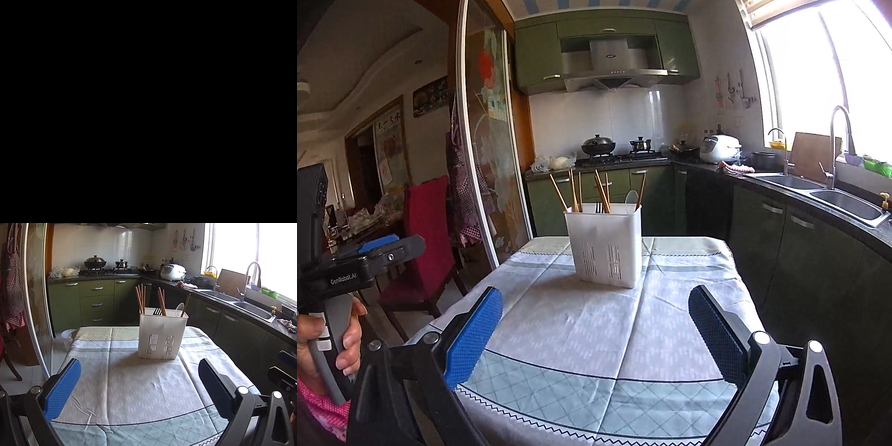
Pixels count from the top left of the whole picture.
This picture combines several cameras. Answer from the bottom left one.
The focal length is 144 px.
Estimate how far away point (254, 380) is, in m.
0.72
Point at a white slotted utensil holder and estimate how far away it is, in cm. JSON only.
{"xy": [162, 334], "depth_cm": 43.0}
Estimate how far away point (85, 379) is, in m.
0.36
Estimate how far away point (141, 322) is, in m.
0.41
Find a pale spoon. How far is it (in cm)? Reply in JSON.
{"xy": [179, 307], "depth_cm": 44.8}
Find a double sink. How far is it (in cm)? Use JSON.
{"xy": [249, 305], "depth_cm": 106.4}
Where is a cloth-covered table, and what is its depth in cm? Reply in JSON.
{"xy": [136, 391], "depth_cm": 34.1}
